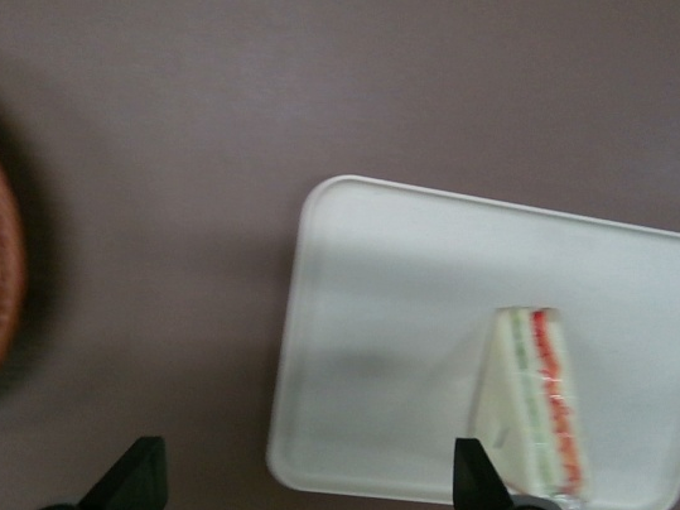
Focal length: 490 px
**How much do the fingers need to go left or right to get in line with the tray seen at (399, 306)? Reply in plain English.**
Roughly 5.2cm to the right.

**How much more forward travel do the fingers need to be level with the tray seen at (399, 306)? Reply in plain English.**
23.1cm along the approach axis.

